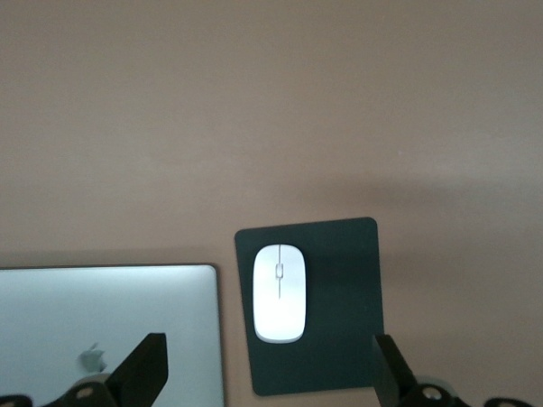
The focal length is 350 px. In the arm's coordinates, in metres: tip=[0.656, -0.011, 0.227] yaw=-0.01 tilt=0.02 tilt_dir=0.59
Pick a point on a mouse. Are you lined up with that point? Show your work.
Mouse: pixel (280, 272)
Spot straight below the gripper: (279, 259)
Offset right in the picture ≈ 0.000 m
Offset up in the picture ≈ -0.015 m
Picture right, in the arm's axes = (cos(yaw), sin(yaw)) = (cos(-0.01), sin(-0.01)) = (1.000, -0.010)
Picture up, in the arm's axes = (-sin(yaw), cos(yaw)) = (0.010, 1.000)
Move = offset right × picture right + offset up × picture up = 0.000 × (1.000, -0.010) + (-0.015) × (0.010, 1.000) = (0.000, -0.015) m
New position = tip + move = (0.656, -0.011) + (0.000, -0.015) = (0.656, -0.026) m
Length of the move = √(0.000² + (-0.015)²) = 0.015 m
Lined up (within 0.02 m)? 0.015 < 0.02, so yes
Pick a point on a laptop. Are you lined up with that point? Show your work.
Laptop: pixel (73, 320)
Spot straight below the gripper: (279, 259)
Offset right in the picture ≈ -0.241 m
Offset up in the picture ≈ -0.067 m
Picture right, in the arm's axes = (cos(yaw), sin(yaw)) = (cos(-0.01), sin(-0.01)) = (1.000, -0.010)
Picture up, in the arm's axes = (-sin(yaw), cos(yaw)) = (0.010, 1.000)
Move = offset right × picture right + offset up × picture up = -0.241 × (1.000, -0.010) + (-0.067) × (0.010, 1.000) = (-0.242, -0.065) m
New position = tip + move = (0.656, -0.011) + (-0.242, -0.065) = (0.414, -0.076) m
Length of the move = √((-0.242)² + (-0.065)²) = 0.251 m
Lined up (within 0.02 m)? 0.251 ≥ 0.02, so no
